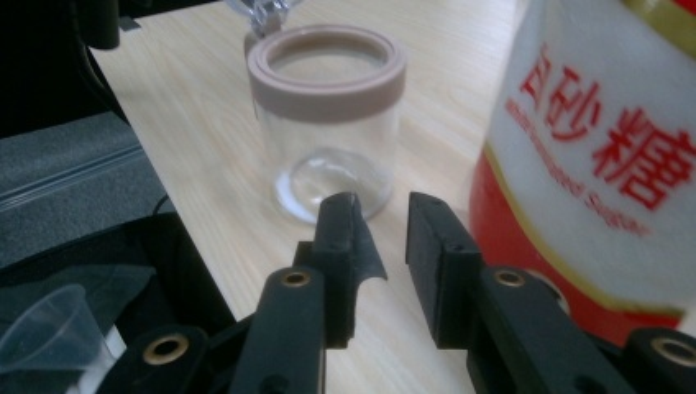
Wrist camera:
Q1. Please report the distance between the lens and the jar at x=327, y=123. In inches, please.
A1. About 6.4 inches

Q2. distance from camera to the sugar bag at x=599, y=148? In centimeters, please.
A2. About 10.3 centimeters

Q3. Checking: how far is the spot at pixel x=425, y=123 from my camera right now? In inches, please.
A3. About 11.7 inches

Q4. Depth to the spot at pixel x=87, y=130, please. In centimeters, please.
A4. About 132.6 centimeters

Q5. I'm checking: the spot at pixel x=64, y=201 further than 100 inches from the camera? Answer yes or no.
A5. No

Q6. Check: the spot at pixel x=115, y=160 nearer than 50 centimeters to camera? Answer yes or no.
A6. No

